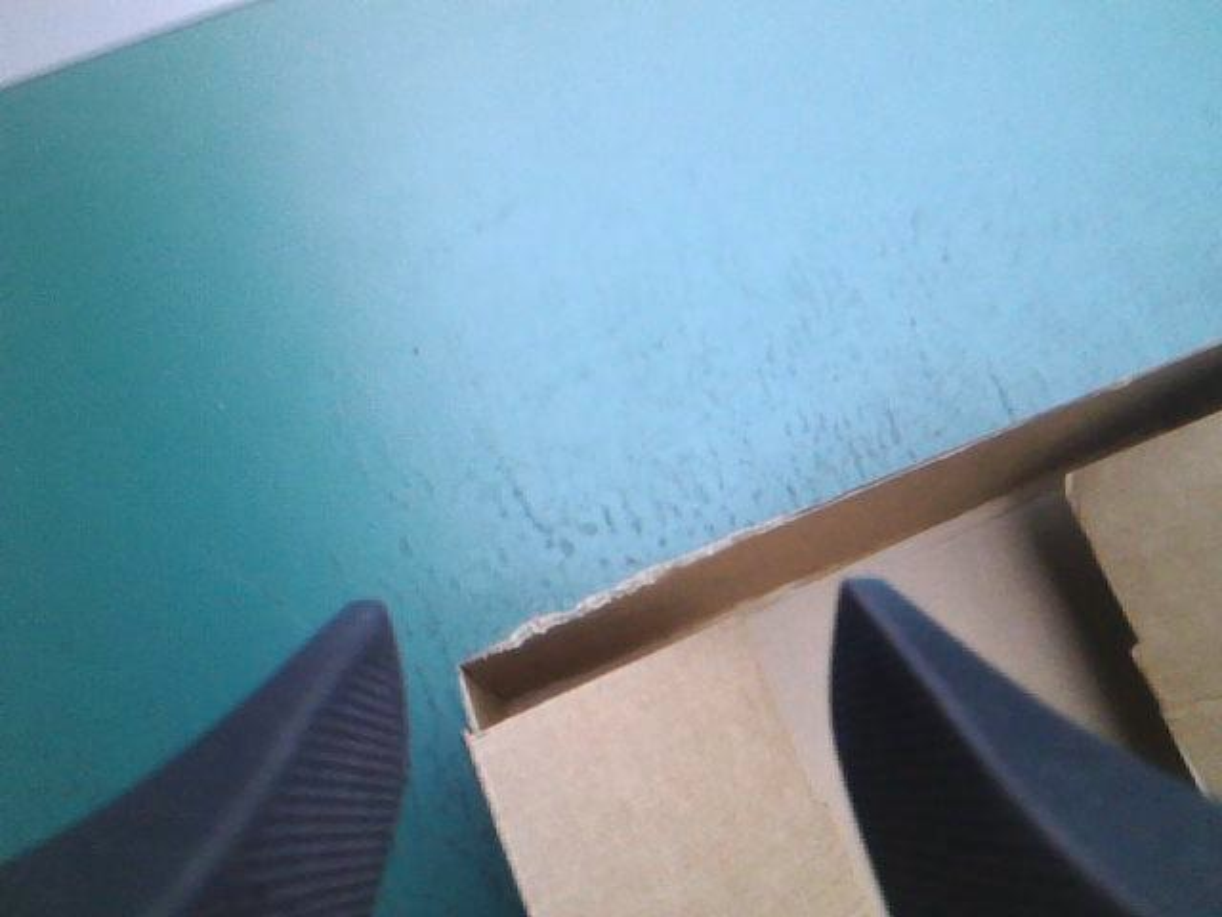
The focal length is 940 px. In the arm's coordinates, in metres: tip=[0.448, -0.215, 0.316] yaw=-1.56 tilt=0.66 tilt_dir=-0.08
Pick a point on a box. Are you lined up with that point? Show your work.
Box: pixel (579, 721)
Going straight down, the gripper lands at: (566, 688)
Offset right in the image ≈ 0.000 m
Offset up in the image ≈ -0.010 m
Image right, in the arm's axes = (cos(yaw), sin(yaw)) = (cos(-1.56), sin(-1.56)) = (0.011, -1.000)
Image up, in the arm's axes = (-sin(yaw), cos(yaw)) = (1.000, 0.011)
Move = offset right * image right + offset up * image up = 0.000 * (0.011, -1.000) + (-0.010) * (1.000, 0.011) = (-0.010, 0.000) m
Goal = tip + move = (0.448, -0.215) + (-0.010, 0.000) = (0.438, -0.215) m
Length of the move = sqrt((-0.010)^2 + 0.000^2) = 0.010 m
Lined up (within 0.02 m)? 0.010 < 0.02, so yes
